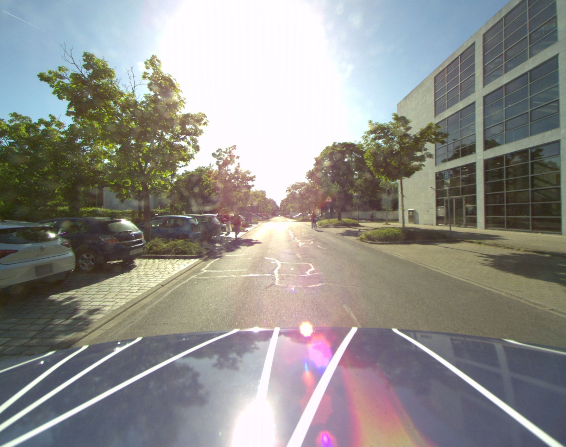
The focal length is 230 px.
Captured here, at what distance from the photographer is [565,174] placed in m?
12.7

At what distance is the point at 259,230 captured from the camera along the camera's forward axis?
21753mm

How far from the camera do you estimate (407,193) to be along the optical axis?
27.8 metres

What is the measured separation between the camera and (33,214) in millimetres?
11556

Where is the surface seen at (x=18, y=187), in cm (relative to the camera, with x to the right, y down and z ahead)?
(-3074, -419, 2563)

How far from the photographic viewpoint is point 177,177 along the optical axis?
111 ft

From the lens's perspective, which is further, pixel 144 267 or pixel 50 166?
pixel 50 166

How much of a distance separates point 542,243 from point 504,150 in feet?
27.2

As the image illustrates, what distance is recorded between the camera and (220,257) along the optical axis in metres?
9.07

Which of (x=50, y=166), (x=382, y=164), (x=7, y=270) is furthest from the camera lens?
(x=50, y=166)

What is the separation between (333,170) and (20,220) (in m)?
21.4

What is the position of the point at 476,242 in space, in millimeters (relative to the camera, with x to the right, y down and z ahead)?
(8927, 879, 10921)

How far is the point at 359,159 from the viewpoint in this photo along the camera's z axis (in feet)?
76.1

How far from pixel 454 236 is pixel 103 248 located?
57.3 feet

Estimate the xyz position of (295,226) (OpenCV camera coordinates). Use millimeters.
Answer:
(1488, 328, 27628)

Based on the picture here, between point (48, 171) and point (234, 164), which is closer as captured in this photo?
point (48, 171)

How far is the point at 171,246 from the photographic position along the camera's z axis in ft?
28.9

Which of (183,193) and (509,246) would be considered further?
(183,193)

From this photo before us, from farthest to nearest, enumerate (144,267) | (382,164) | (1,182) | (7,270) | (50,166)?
(1,182), (50,166), (382,164), (144,267), (7,270)

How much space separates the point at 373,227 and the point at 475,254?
1374 centimetres

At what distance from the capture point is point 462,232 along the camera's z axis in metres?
17.1

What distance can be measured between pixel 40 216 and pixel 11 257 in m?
12.1

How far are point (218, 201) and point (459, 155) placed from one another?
125 feet
